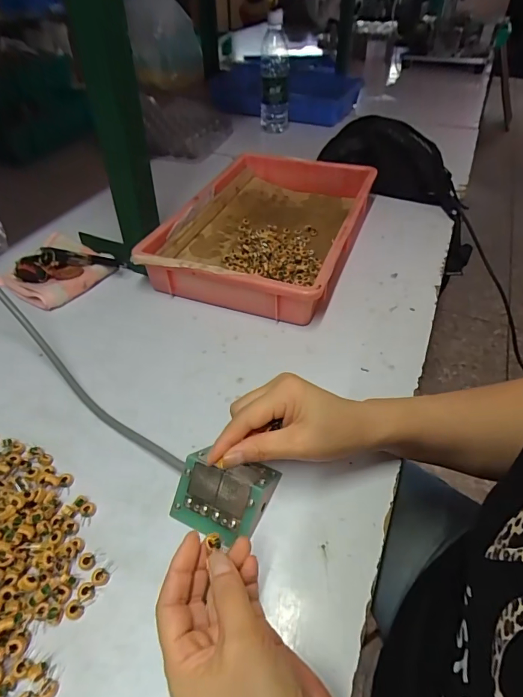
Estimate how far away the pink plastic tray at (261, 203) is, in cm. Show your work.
Edge pixels: (132, 251), (330, 299)
Physical size ≈ 30.6 cm
Size in pixels = sqrt((330 - 132)^2 + (299 - 251)^2) = 204 px
Focal length ≈ 410 px
Depth = focal length * physical size / size in pixels = 410 * 30.6 / 204 = 61.5 cm
